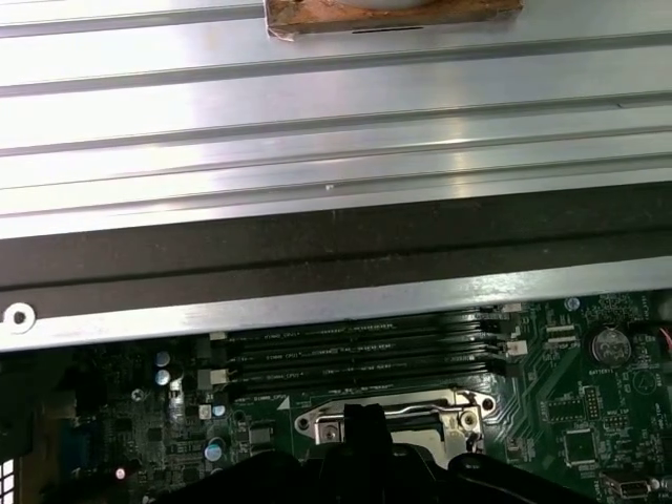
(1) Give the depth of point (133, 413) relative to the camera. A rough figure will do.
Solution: 8 in.
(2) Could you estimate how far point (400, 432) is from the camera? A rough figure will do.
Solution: 8 in.
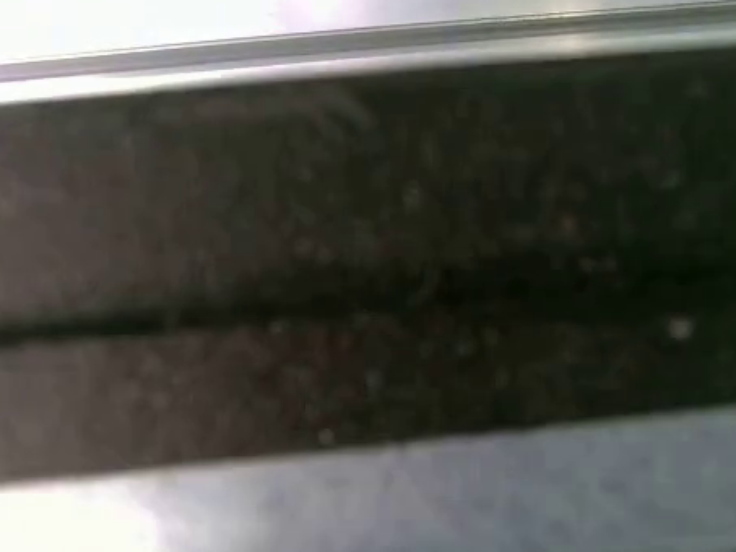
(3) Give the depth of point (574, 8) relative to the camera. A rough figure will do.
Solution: 8 in.
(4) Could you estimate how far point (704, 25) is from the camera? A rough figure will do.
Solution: 8 in.
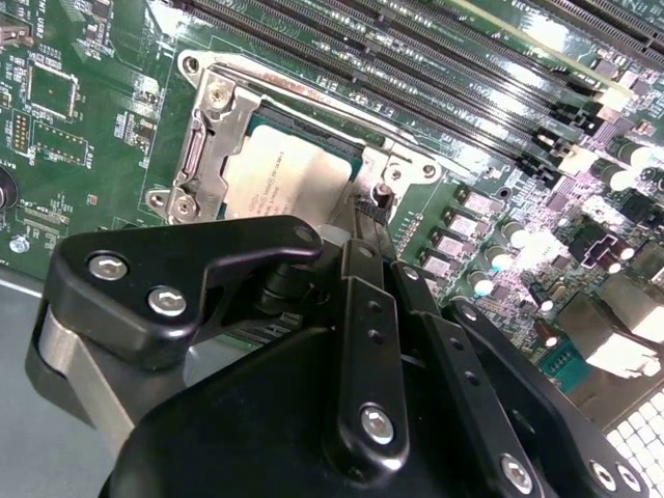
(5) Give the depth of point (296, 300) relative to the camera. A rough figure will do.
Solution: 4 in.
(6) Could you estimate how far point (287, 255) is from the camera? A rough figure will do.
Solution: 4 in.
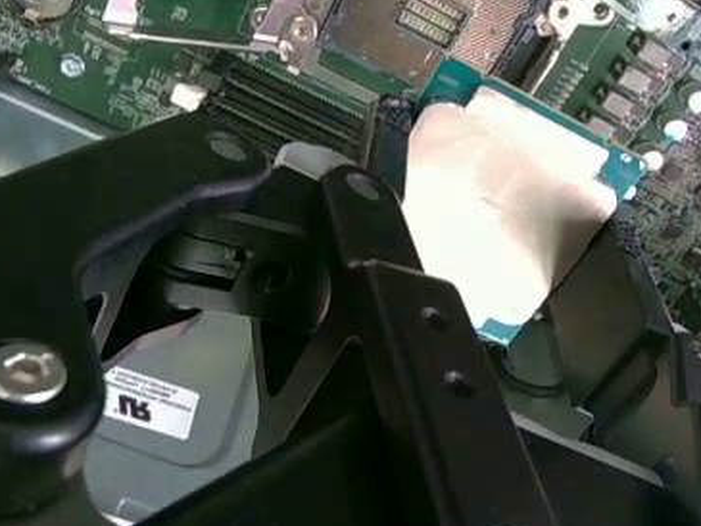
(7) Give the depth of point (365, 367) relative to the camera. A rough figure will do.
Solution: 3 in.
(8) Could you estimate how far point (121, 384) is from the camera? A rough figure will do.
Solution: 8 in.
